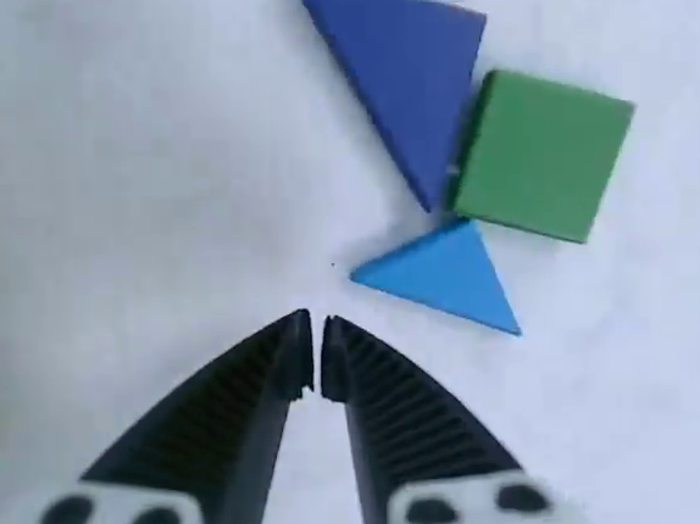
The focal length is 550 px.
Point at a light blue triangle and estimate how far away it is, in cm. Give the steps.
Position in the image: (444, 278)
Endpoints: (434, 309), (464, 218)
Span in pixels = √((464 - 434)² + (309 - 218)²) = 96 px
Real span ≈ 2.5 cm
Distance from the camera = focal length · real span / span in pixels = 550 · 2.5 / 96 = 14.3 cm
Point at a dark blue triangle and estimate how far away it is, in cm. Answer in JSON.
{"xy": [407, 62], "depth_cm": 13.2}
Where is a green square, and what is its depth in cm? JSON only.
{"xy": [542, 151], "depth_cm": 13.5}
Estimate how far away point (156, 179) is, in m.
0.14
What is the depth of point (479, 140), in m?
0.14
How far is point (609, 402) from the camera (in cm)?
15.8
